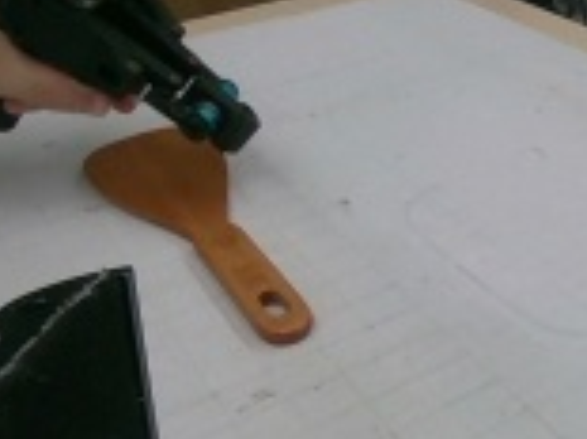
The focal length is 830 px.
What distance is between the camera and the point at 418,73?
0.582 metres

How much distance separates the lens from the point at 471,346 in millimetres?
330

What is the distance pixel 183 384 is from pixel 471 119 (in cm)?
26.7

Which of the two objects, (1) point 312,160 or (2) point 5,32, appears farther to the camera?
(1) point 312,160

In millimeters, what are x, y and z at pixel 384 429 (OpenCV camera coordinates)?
(34, 77, 298)

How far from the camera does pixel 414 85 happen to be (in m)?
0.565

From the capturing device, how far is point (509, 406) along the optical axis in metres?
0.297

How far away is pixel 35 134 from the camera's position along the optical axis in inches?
22.39

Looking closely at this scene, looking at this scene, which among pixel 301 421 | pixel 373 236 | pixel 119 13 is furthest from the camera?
pixel 119 13

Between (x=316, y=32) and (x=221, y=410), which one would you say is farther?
(x=316, y=32)

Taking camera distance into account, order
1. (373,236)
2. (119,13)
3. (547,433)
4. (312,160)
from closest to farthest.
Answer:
(547,433)
(373,236)
(119,13)
(312,160)

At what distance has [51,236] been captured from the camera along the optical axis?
0.453 metres

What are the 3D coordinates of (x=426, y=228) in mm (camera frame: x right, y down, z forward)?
(67, 5, 411)

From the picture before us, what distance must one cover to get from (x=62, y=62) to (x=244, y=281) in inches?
5.41

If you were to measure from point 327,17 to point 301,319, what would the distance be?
415 mm

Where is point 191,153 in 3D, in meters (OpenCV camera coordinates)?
(-0.057, -0.039, 0.508)

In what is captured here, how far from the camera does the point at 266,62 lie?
631mm

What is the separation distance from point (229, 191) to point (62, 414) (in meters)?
0.396

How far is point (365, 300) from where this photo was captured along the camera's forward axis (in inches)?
14.46

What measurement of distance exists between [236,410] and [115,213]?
0.179m

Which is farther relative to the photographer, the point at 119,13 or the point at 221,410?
the point at 119,13

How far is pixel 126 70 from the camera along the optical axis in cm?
41.4

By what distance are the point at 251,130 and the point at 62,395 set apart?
37.5 cm
